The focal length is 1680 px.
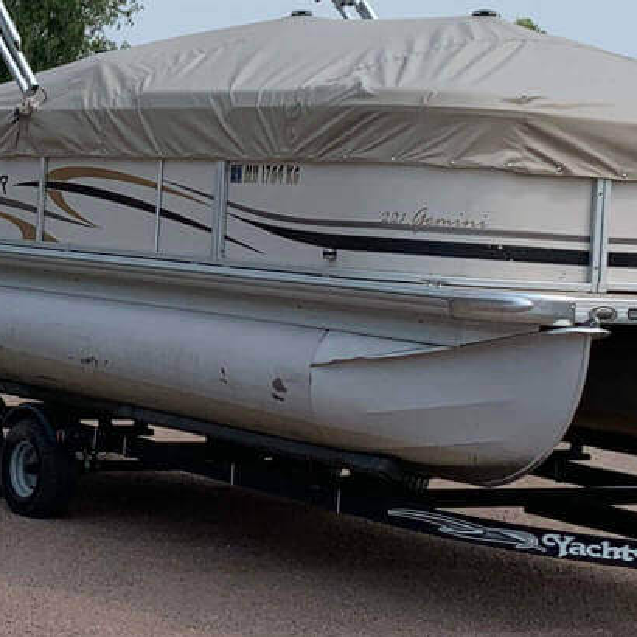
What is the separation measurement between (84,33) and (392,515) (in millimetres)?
32509

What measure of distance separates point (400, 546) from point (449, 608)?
1.67m

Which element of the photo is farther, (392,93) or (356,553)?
(356,553)

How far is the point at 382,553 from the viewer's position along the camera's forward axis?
9.98 meters

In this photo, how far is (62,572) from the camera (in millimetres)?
8982

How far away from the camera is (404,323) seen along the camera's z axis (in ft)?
26.1

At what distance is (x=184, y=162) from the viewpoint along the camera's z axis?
928cm

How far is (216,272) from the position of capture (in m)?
8.88

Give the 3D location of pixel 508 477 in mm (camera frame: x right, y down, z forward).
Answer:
(896, 749, 7928)

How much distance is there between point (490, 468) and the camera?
7866 millimetres

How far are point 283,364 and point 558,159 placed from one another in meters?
1.71

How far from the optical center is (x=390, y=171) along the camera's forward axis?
8095mm

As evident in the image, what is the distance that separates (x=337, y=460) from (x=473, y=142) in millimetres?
1774

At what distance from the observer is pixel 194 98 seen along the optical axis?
9233 mm

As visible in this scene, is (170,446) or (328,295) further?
(170,446)

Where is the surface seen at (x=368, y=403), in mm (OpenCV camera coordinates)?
(241, 404, 8039)

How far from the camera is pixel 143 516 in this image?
10847mm

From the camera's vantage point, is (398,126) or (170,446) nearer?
(398,126)

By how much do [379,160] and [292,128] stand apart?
645 millimetres

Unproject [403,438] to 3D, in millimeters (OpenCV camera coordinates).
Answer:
(403, 572, 8010)

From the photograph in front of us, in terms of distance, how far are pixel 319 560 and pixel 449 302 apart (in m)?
2.60
